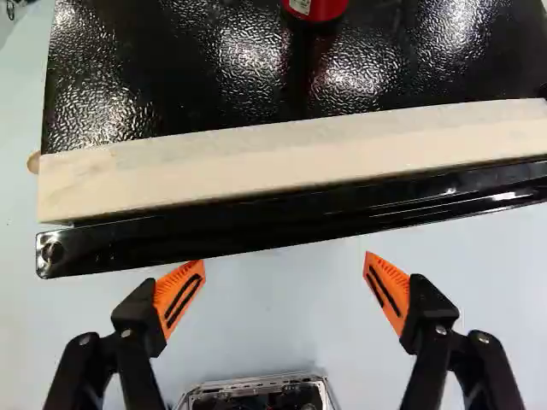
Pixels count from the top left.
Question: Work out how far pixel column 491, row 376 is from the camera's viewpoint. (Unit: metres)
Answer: 0.082

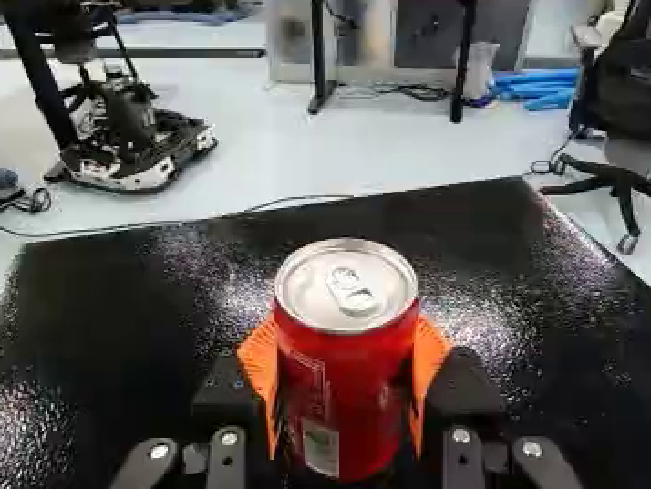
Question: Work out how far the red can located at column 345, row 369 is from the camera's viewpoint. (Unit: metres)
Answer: 0.157

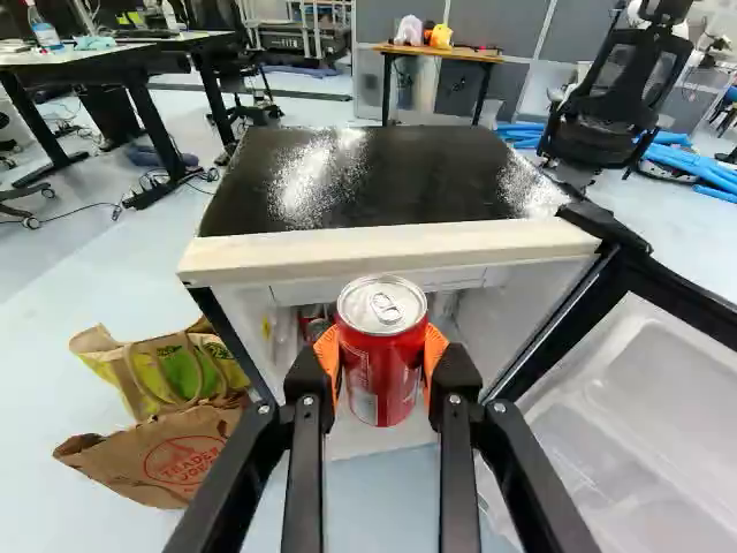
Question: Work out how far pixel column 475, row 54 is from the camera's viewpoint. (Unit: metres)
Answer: 2.114

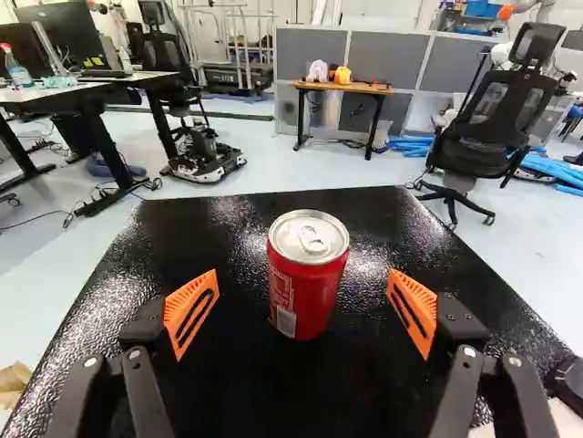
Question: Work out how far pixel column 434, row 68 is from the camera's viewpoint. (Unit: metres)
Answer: 2.355

